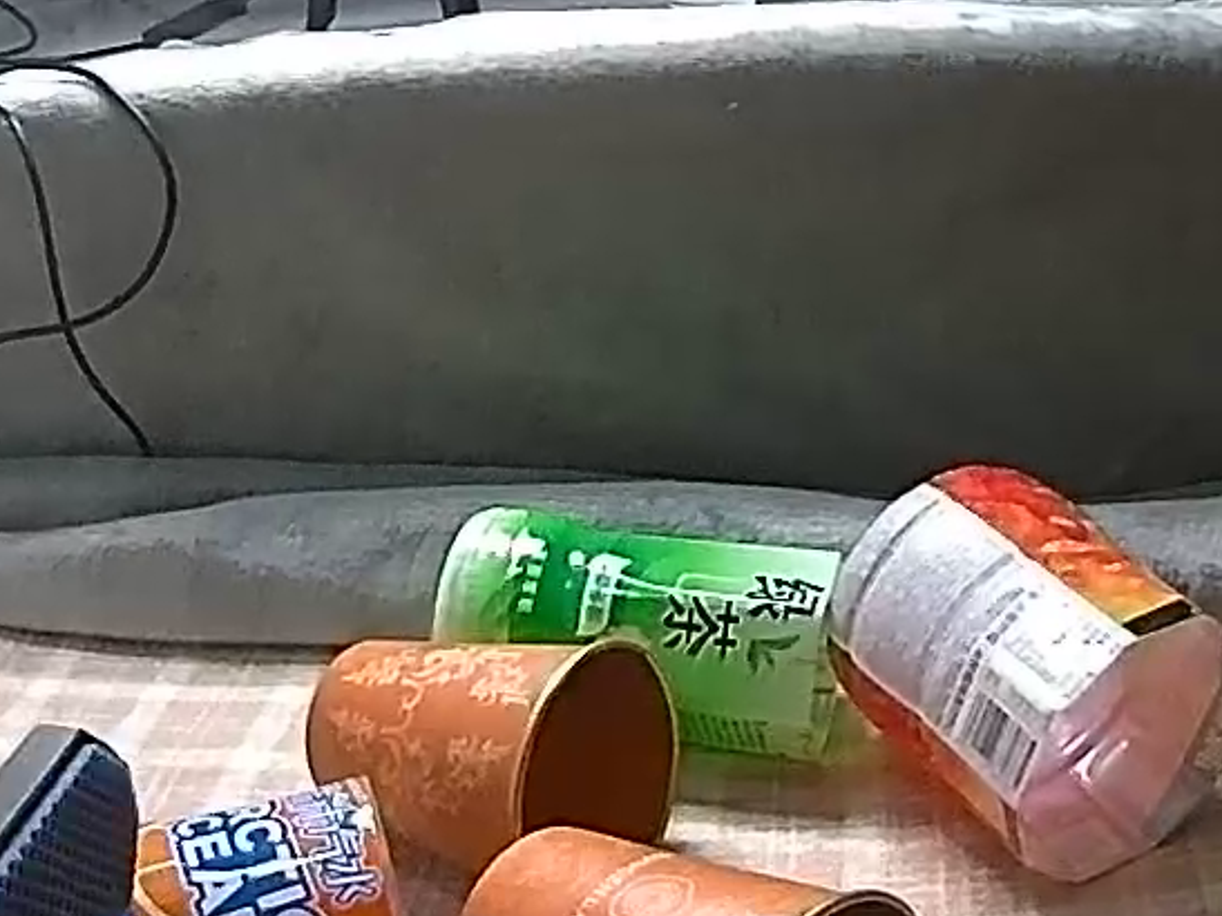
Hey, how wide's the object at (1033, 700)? 7.6 cm
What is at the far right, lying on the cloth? It is a clear plastic bottle of pinkish drink with a red, orange and white label.
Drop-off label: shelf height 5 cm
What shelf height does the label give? 5 cm
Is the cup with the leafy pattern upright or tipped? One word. Tipped
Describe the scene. Several drink containers and paper cups lie on a pale checked cloth. Behind them is a large grey padded surface, with a thin black cable looping down on the left. A dark ridged object pokes in at the lower left edge.
